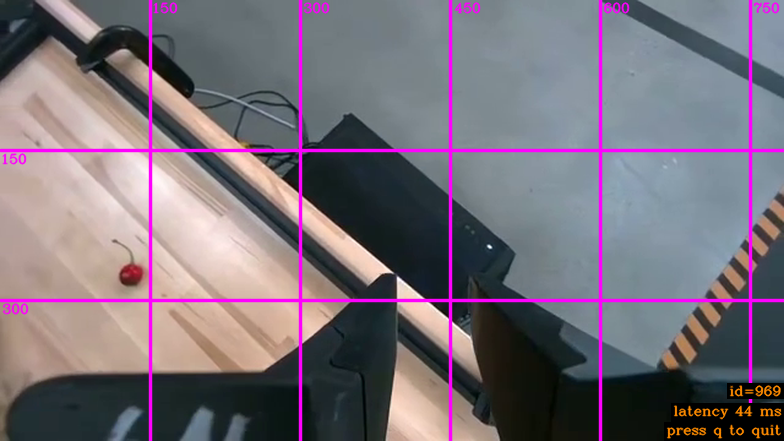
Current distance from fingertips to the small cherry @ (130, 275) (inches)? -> 17.2
